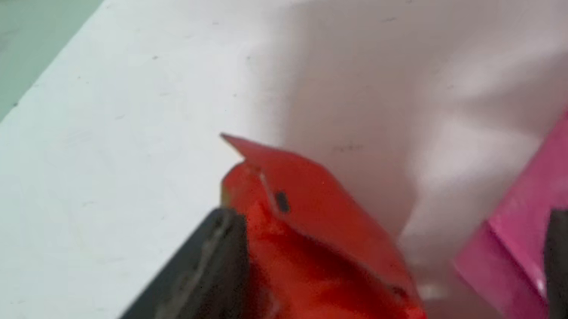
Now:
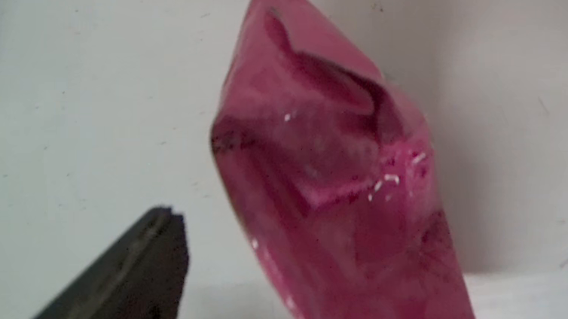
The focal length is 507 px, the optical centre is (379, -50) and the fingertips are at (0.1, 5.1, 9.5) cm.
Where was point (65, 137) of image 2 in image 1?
[243, 10]
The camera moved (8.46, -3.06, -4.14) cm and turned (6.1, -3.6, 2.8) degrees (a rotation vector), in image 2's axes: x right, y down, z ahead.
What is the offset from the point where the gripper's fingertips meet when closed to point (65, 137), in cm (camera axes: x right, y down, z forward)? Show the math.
Same point in image 1: (243, 10)
Lens distortion: small
Corrected for the turn = (243, 10) rotated by (-6.1, 3.6, -2.8) degrees = (279, 70)
Parallax in x = 279 − 65 = 214 px
Pixels from centre = 279 − 379 = -100 px
Depth = (focal length × move right − pixels from centre × move ahead) ÷ parallax = (507 × 8.46 − (-100) × (-4.14)) ÷ 214 = (4289.22 − 414) ÷ 214 = 3875.22 ÷ 214 = 18.1 cm
Right of the camera ≈ -11.3 cm
Down from the camera ≈ 6.2 cm
Offset = (right, down, depth) − fingertips = (-11.3, 6.2, 18.1) − (0.1, 5.1, 9.5) = (-11.4, 1.1, 8.6) cm
Would the fingertips close on that exact spot? no
